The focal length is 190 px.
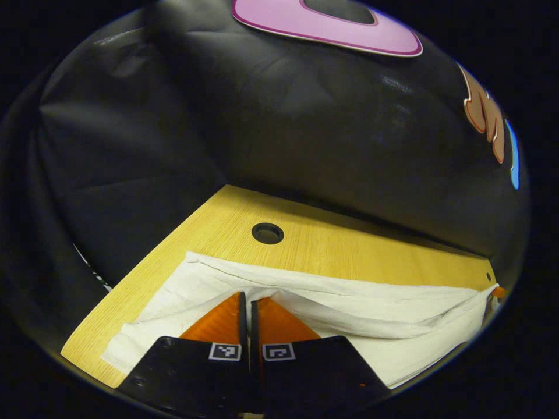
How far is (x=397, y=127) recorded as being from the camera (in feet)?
0.69

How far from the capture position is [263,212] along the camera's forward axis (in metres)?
0.35

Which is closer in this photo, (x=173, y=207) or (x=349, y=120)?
(x=349, y=120)

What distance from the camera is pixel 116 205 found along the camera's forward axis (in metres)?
0.29

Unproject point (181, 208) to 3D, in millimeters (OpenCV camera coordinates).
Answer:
(-227, -5, 393)

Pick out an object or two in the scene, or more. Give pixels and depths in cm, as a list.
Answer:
- trousers (346, 308): 18.3 cm

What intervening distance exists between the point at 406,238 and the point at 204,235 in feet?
1.44

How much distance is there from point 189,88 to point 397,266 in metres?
0.51

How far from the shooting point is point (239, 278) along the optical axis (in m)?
0.20

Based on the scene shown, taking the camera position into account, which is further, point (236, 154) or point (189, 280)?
point (236, 154)

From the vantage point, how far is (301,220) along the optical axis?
35.6cm

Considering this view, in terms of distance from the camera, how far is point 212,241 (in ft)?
0.85

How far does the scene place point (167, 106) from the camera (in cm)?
23.8

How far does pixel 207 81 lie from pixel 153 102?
11.2 centimetres

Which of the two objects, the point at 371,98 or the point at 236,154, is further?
the point at 236,154

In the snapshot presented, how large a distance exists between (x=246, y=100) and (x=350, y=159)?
0.617 feet

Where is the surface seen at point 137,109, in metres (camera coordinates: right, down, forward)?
(-0.242, -0.209, 0.213)

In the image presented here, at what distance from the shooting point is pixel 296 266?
25.3 centimetres
